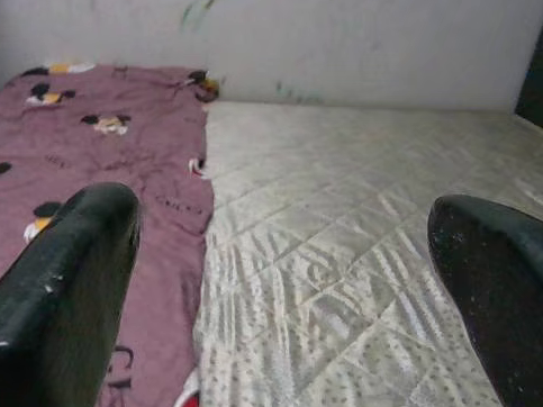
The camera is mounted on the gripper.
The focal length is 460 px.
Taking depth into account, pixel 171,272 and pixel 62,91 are 0.822 metres apart.
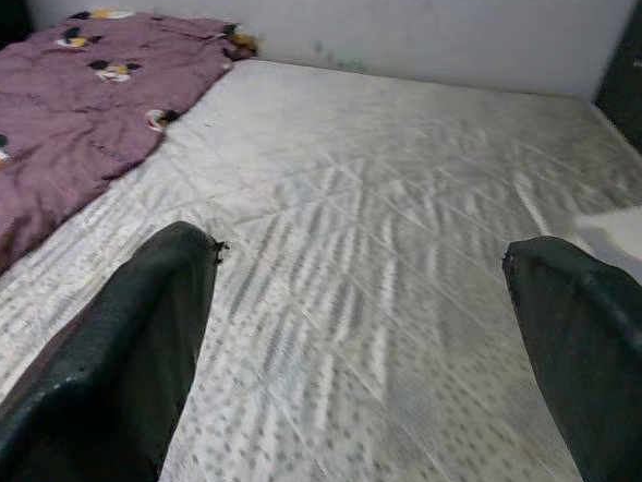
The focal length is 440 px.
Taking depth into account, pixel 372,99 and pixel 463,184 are 0.433 metres apart.
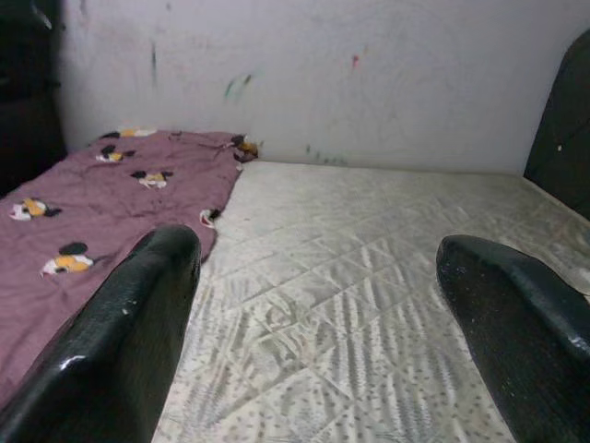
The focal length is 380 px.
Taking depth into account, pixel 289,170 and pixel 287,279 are 0.654 metres apart.
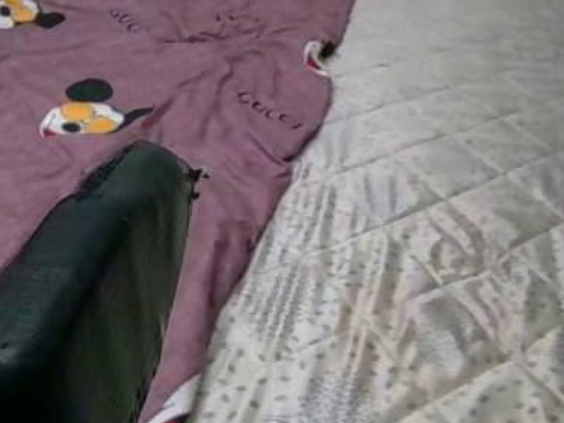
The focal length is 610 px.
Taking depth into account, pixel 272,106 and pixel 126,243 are 0.718 metres apart.
